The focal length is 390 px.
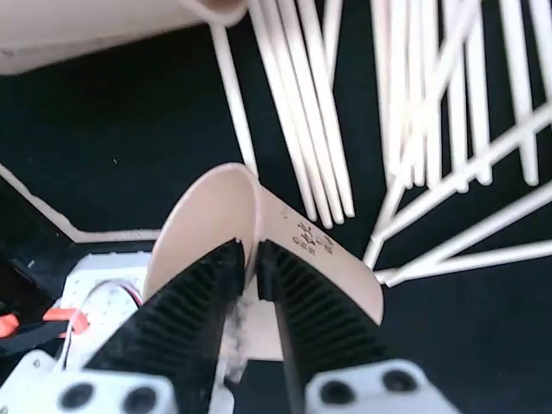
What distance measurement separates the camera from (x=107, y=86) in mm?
170

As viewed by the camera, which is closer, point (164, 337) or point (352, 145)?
point (164, 337)

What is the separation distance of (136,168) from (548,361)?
260 mm

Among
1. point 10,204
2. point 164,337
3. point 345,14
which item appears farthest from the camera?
point 10,204

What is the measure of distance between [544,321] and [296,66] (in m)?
0.20

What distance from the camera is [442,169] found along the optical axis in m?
0.18

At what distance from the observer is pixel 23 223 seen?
0.21m

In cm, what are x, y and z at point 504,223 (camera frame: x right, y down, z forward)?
(11.0, 0.8, 19.1)

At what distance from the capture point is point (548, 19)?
145 mm

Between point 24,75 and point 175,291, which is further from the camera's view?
point 24,75

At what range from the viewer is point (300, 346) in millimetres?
91

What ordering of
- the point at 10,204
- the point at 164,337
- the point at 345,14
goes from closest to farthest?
the point at 164,337 → the point at 345,14 → the point at 10,204

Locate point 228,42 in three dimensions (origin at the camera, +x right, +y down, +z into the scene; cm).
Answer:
(-1.9, -6.6, 15.7)

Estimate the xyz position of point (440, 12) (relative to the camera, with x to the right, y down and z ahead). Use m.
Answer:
(0.062, -0.073, 0.148)

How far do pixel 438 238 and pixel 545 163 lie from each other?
56mm

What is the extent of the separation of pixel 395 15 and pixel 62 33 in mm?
113

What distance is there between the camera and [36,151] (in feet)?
0.62

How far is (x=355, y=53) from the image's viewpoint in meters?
0.16

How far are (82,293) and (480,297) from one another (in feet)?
0.72

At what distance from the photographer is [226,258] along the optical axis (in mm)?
125

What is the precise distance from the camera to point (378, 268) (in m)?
0.21

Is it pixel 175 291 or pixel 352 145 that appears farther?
pixel 352 145

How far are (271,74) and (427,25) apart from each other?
6.2 centimetres
